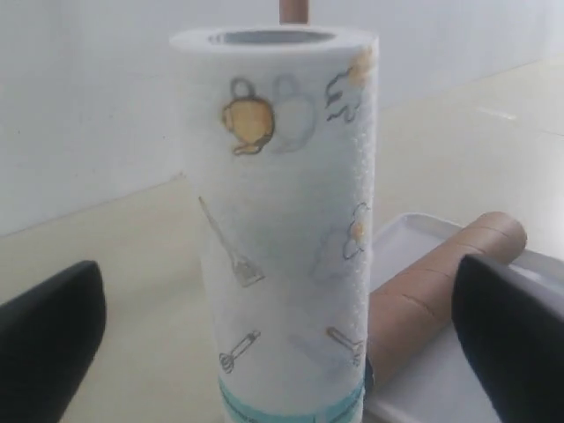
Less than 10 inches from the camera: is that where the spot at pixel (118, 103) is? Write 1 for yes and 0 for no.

0

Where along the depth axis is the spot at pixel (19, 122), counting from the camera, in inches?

17.6 inches

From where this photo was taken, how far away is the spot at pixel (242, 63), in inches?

5.3 inches

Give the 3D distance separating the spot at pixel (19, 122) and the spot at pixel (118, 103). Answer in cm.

10.3 centimeters

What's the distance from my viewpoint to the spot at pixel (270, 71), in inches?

5.3 inches

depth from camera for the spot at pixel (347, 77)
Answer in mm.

143 millimeters

